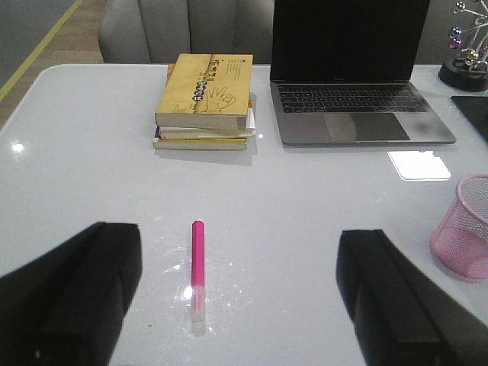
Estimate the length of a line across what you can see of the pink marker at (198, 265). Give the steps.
True span ≈ 12.4 cm
Opposite edges: (198, 220), (198, 321)
Apparent span = 321 - 220 = 101 px
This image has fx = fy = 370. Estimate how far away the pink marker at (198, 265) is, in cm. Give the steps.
Distance from the camera = focal length × true span / apparent span = 370 × 12.4 / 101 = 45.4 cm
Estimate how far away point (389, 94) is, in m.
0.76
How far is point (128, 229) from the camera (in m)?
0.10
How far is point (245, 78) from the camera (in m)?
0.67
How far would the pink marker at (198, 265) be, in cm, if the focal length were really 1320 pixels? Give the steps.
Distance from the camera = focal length × true span / apparent span = 1320 × 12.4 / 101 = 162.1 cm
